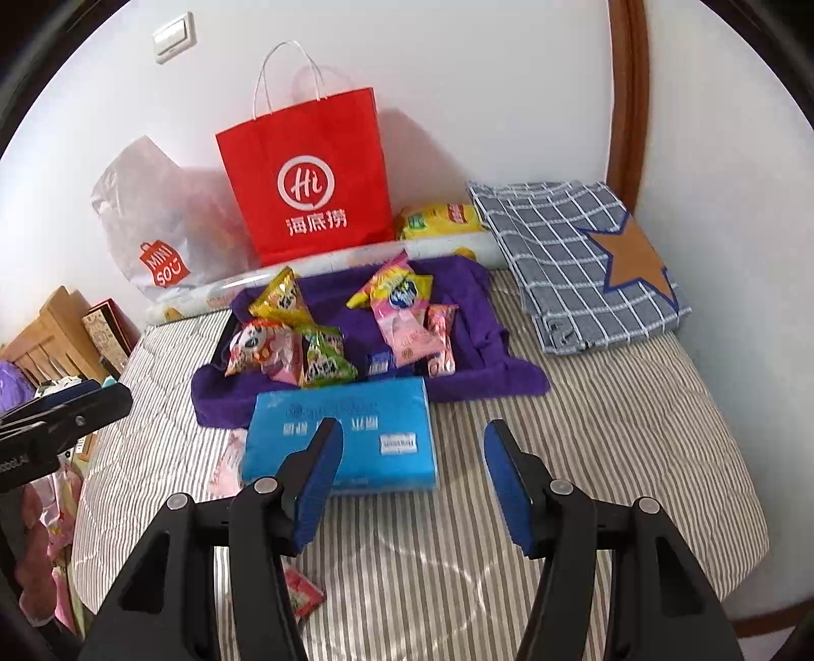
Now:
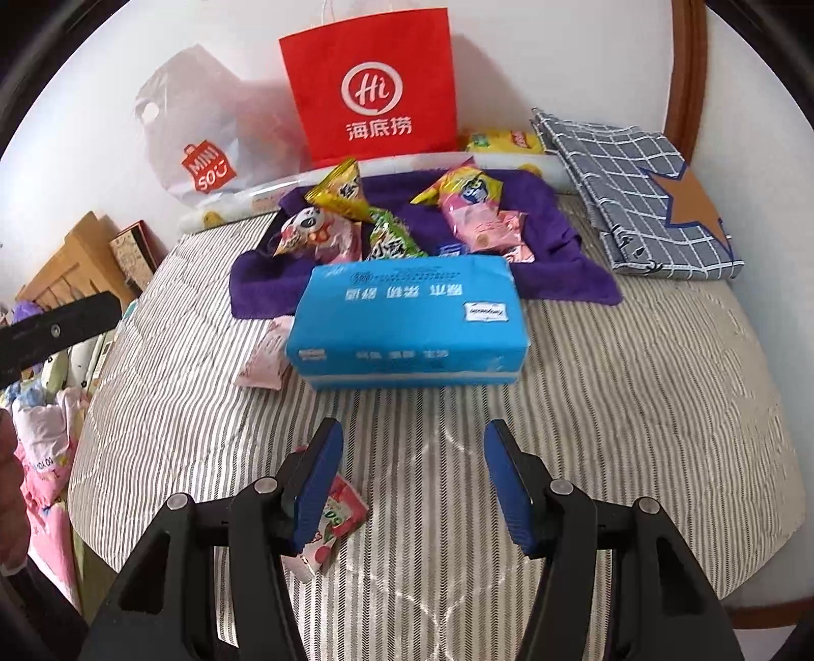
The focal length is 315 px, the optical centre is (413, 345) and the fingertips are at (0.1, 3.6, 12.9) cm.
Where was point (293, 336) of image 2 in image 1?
[246, 461]
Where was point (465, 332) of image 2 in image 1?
[381, 462]
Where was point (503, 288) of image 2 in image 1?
[416, 415]
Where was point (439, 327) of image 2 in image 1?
[360, 459]
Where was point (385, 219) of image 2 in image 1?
[317, 339]
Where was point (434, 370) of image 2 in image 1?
[362, 488]
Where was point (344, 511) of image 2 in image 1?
[302, 597]
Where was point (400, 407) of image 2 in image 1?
[341, 513]
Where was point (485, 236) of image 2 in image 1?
[409, 349]
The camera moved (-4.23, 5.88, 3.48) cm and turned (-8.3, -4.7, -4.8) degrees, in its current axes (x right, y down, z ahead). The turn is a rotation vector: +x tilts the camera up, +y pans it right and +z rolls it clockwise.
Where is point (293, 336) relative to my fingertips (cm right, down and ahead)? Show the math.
Same point in image 1: (246, 461)
Lens distortion: too large to triangulate
Depth ~ 19.8 cm
Right of the camera ~ -7.9 cm
Down from the camera ~ -0.6 cm
From the fingertips = (right, down, depth) - fingertips = (-7.9, -0.6, 19.8) - (0.1, 3.6, 12.9) = (-8.0, -4.2, 6.9) cm
Would the fingertips close on that exact spot? no
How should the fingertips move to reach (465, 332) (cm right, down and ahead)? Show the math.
Same point in image 1: (381, 462)
Lens distortion: too large to triangulate
Depth ~ 18.6 cm
Right of the camera = (x - centre x) * depth / focal length = (465 - 413) * 18.6 / 315 = 3.1 cm
Down from the camera = (y - centre y) * depth / focal length = (332 - 345) * 18.6 / 315 = -0.8 cm
From the fingertips = (right, down, depth) - fingertips = (3.1, -0.8, 18.6) - (0.1, 3.6, 12.9) = (3.0, -4.4, 5.7) cm
Would the fingertips close on that exact spot? no
